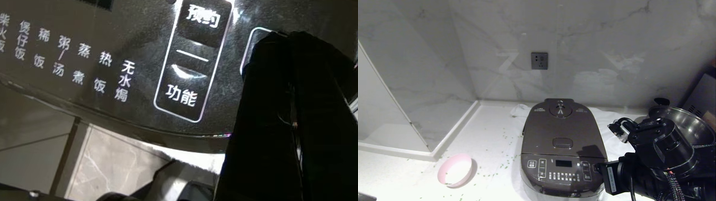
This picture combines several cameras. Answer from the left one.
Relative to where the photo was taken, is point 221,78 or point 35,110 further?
point 35,110

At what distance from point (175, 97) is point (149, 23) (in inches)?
1.30

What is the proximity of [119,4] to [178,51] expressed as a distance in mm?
33

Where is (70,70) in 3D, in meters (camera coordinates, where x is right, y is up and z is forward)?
(-0.047, 0.014, 0.184)

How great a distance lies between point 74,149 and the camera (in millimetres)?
1333

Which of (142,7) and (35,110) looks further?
(35,110)

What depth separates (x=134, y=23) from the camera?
167mm

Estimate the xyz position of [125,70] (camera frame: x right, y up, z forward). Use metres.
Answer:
(-0.022, 0.013, 0.172)

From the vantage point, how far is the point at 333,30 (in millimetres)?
133

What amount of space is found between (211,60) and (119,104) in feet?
0.154

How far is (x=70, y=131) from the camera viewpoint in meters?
1.282

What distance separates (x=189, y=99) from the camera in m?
0.162

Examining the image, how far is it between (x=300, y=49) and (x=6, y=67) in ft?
0.468

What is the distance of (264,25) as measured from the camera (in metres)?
0.144

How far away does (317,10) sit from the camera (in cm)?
13.4

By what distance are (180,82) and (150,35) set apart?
24 millimetres

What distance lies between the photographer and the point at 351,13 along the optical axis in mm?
129

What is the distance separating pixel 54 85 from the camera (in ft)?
0.621

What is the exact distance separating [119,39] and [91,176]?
1.255 meters

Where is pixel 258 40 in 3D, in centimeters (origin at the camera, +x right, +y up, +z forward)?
(3.0, 2.3, 14.6)
